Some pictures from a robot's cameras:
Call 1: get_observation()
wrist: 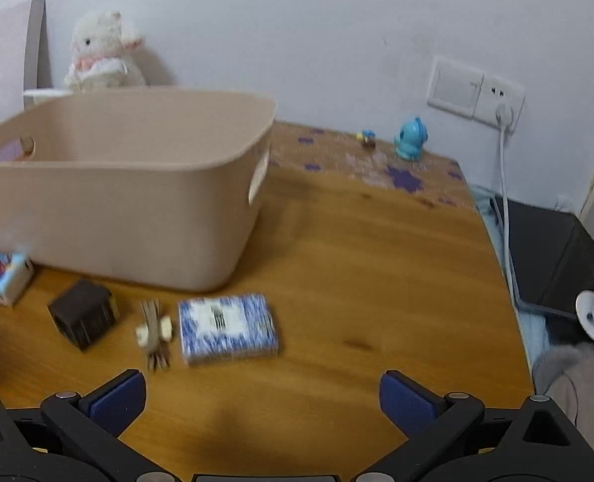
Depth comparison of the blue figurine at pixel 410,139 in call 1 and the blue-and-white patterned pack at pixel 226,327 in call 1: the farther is the blue figurine.
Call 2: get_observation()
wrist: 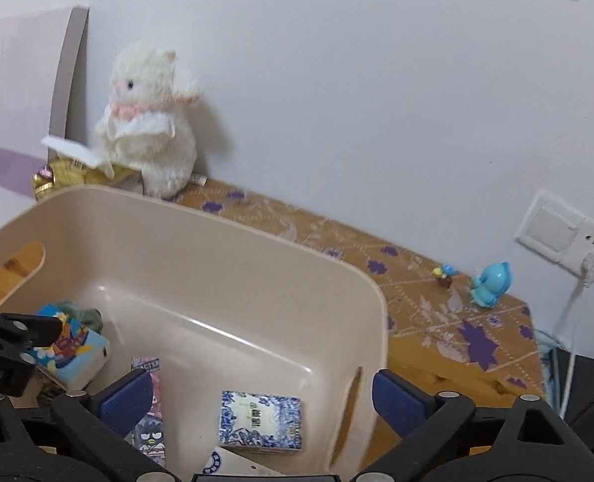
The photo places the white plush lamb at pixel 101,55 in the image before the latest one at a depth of fifty-two centimetres.
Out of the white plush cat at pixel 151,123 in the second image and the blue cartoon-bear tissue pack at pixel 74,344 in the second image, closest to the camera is the blue cartoon-bear tissue pack.
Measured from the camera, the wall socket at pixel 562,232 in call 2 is forty-six centimetres away.
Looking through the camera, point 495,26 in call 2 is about thirty-seven centimetres away.
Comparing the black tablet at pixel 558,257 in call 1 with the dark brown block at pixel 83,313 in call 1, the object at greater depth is the black tablet.
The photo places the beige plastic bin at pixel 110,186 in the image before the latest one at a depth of twenty-two centimetres.
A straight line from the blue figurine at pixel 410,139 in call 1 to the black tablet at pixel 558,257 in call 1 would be thirty-one centimetres long.
